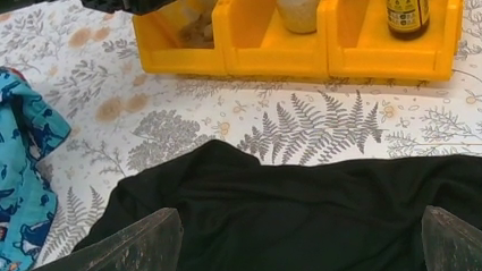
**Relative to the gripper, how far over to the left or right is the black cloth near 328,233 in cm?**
Approximately 2.1 centimetres to the right.

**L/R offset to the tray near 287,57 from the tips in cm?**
Something like 1.8 centimetres to the left.

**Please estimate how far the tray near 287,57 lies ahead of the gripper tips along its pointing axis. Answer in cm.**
About 30.3 centimetres, forward only.

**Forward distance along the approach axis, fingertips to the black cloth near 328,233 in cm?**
11.6 centimetres from the fingertips.

